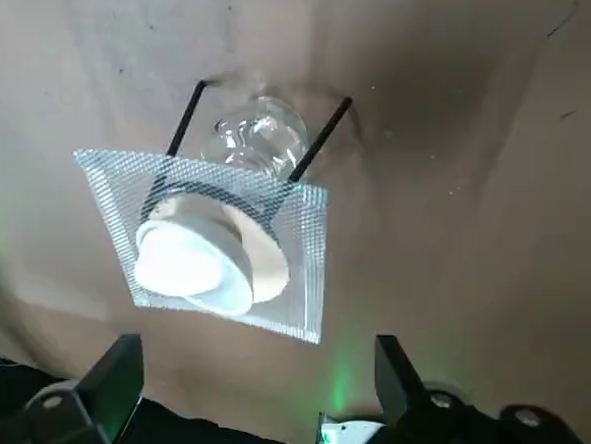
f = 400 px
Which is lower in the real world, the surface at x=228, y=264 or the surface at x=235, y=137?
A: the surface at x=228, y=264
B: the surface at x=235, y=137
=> B: the surface at x=235, y=137
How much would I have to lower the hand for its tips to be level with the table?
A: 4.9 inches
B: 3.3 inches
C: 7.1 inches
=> C: 7.1 inches
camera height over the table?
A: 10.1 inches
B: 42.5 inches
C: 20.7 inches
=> A: 10.1 inches
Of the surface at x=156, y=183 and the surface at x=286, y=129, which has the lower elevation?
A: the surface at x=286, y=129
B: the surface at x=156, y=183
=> A: the surface at x=286, y=129
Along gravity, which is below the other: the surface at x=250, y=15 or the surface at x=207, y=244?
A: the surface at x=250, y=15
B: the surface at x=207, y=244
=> A: the surface at x=250, y=15
